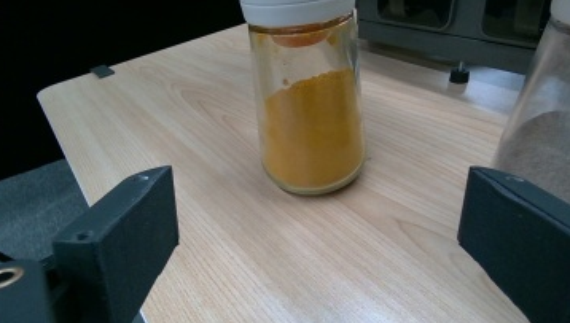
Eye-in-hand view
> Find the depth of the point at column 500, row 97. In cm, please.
about 26.6 cm
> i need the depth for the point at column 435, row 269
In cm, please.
about 15.4 cm
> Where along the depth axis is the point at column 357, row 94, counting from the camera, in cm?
about 19.0 cm
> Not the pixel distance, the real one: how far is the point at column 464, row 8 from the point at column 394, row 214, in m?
about 0.187 m
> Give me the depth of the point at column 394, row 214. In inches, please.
about 7.2 in
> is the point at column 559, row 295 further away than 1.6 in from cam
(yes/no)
yes
